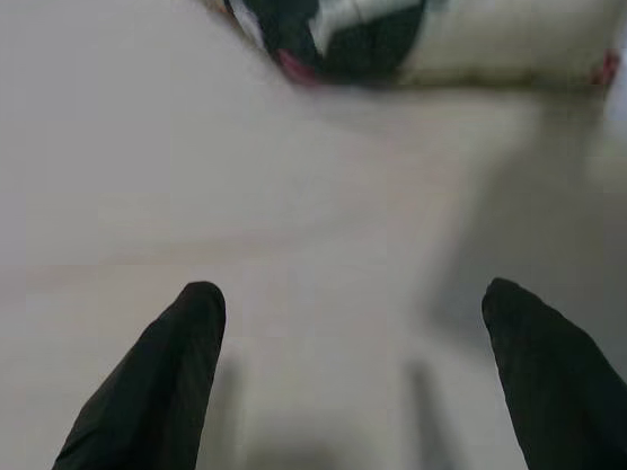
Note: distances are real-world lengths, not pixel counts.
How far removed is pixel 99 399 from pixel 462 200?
182 millimetres

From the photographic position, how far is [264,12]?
298 mm

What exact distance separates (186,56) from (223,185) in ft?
0.401

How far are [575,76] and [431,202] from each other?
127 millimetres

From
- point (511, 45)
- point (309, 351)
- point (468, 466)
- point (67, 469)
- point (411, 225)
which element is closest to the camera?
point (67, 469)

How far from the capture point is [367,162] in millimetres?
232

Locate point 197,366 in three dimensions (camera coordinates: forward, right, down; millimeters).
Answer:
(84, -21, 24)

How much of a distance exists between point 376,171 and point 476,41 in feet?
0.294

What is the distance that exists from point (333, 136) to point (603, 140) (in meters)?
0.138

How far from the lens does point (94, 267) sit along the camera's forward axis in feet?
0.652

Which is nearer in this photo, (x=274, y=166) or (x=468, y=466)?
(x=468, y=466)

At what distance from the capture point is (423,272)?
191 mm

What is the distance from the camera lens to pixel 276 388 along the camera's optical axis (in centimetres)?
16.2

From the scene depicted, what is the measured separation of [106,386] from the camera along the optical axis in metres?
0.070

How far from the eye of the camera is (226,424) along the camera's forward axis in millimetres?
154

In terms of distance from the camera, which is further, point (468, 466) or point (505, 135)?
point (505, 135)

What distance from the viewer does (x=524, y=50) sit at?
0.244m

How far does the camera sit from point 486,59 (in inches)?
9.93

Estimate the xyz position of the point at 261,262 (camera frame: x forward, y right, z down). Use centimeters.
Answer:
(19.7, -2.2, 1.2)

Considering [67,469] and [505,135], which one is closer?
[67,469]

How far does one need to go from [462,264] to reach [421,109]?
101mm

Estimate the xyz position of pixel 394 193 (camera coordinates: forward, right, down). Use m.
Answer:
(0.219, 0.038, -0.019)

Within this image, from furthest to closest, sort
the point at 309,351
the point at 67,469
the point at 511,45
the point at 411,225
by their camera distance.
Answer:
the point at 511,45 → the point at 411,225 → the point at 309,351 → the point at 67,469
